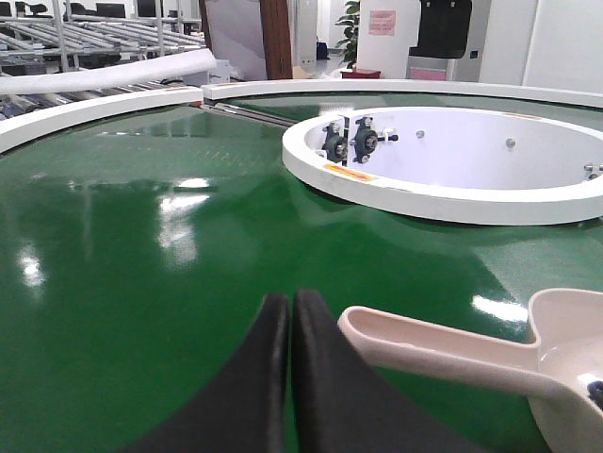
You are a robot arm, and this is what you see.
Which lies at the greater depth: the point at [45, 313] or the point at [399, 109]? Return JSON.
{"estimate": "point at [399, 109]"}
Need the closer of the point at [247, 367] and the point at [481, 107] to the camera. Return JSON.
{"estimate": "point at [247, 367]"}
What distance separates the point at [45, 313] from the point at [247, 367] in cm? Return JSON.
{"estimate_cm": 37.3}
